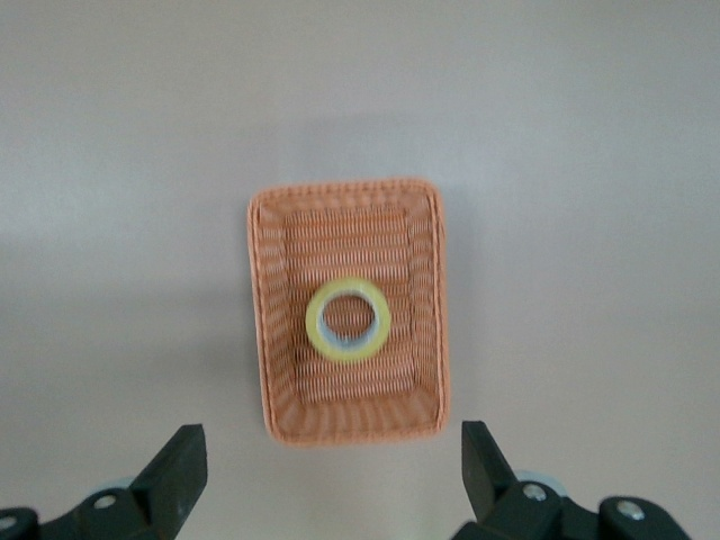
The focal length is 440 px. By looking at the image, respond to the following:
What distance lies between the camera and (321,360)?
61.9 centimetres

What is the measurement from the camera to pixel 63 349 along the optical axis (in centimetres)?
61.5

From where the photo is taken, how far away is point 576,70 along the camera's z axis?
1.895ft

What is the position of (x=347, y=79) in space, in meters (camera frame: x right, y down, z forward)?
(-0.021, -0.257, 0.578)

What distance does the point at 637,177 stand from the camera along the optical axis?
0.59m

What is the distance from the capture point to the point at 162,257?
606mm

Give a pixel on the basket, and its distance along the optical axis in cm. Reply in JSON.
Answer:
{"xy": [270, 338], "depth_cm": 56.9}

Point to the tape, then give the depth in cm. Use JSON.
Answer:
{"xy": [350, 321], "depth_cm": 61.2}

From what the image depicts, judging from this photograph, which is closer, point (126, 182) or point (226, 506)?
point (126, 182)

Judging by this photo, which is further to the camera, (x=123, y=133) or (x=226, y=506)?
(x=226, y=506)

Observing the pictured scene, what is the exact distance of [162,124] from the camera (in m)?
0.58

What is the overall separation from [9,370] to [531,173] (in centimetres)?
78.5

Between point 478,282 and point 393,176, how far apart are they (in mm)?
190

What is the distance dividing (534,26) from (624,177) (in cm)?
23.7

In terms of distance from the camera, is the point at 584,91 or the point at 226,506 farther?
the point at 226,506

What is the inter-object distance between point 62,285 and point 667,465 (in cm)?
91.6

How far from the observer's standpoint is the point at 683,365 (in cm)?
62.3

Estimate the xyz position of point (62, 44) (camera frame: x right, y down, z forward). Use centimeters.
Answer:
(-39.8, -30.1, 57.1)

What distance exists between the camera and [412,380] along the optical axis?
2.042ft
